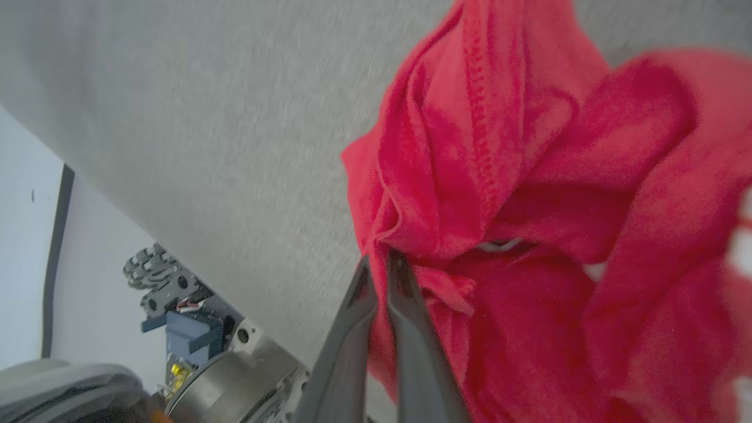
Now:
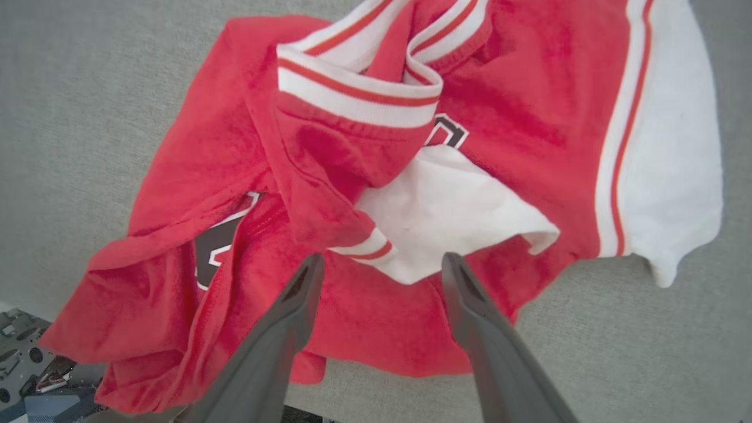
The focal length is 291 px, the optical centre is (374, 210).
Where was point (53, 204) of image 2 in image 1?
[242, 216]
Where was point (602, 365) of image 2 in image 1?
out of view
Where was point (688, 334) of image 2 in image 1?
out of view
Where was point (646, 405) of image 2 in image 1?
out of view
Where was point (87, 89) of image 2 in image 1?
[301, 109]
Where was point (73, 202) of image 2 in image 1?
[263, 222]
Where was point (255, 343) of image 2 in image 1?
on the gripper
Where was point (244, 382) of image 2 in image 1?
on the gripper
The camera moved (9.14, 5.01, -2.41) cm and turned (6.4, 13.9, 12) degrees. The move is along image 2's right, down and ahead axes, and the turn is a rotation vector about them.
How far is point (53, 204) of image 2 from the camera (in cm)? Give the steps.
Same point in image 1: (242, 216)
Lens distortion: too large to triangulate
Depth by eye: about 18.5 cm
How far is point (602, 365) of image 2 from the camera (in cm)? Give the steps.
Same point in image 1: out of view, so can't triangulate
Depth by eye: about 17.1 cm
